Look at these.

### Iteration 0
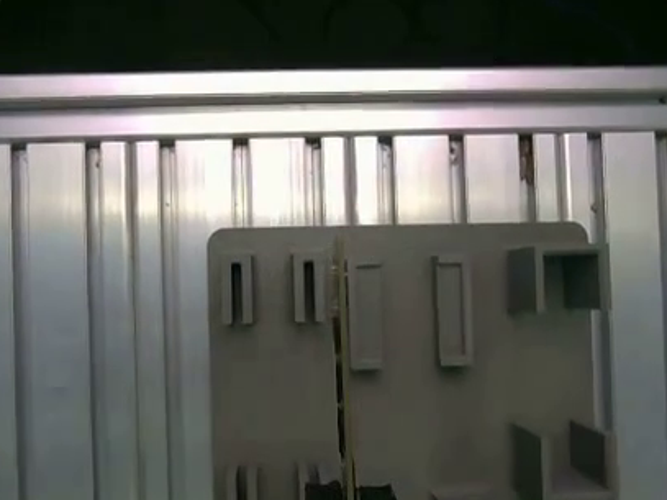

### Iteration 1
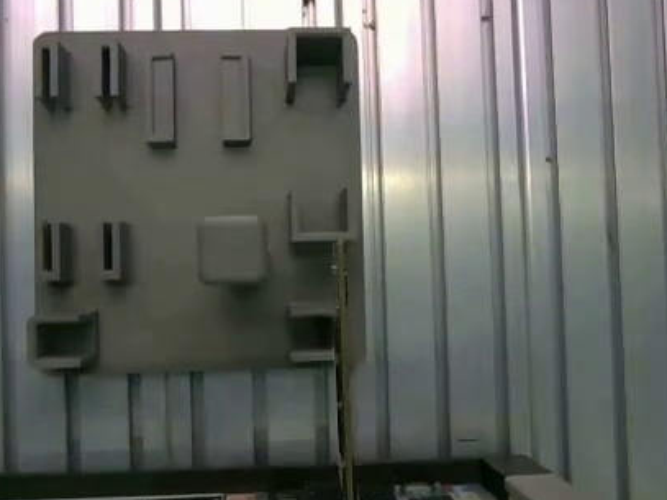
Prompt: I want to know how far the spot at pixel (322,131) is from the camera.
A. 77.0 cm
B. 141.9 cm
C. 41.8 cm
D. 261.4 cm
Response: C.

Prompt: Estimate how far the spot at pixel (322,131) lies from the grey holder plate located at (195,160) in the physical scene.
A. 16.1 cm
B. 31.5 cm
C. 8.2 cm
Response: C.

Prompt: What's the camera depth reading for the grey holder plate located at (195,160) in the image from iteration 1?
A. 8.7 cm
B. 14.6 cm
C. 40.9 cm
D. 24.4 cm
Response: C.

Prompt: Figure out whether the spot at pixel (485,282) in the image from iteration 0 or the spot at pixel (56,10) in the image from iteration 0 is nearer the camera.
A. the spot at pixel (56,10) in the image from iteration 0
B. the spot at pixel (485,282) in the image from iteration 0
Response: B.

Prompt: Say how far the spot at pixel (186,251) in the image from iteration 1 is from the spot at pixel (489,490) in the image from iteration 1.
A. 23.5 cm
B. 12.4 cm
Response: A.

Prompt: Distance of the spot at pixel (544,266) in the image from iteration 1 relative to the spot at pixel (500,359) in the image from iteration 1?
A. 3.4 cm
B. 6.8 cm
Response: B.

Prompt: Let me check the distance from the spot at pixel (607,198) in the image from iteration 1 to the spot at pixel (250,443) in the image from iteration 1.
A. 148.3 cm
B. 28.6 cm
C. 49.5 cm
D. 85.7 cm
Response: B.

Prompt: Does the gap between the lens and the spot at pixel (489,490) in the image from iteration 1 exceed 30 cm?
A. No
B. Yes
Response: B.

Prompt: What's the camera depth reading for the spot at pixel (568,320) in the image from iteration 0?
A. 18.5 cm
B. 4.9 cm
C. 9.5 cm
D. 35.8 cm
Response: D.

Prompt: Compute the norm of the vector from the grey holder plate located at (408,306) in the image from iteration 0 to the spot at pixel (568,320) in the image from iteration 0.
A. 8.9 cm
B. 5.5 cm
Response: A.

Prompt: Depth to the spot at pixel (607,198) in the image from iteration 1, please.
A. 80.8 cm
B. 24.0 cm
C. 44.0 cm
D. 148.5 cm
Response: C.

